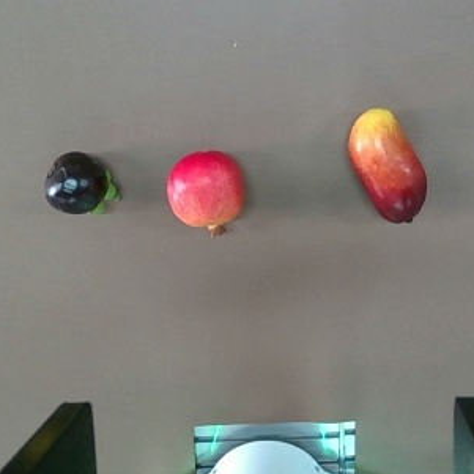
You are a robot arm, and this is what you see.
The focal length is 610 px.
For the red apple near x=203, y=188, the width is 7.3 centimeters.
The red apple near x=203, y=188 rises 6.6 centimeters from the table.
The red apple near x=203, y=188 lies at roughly 58.8 centimeters from the camera.
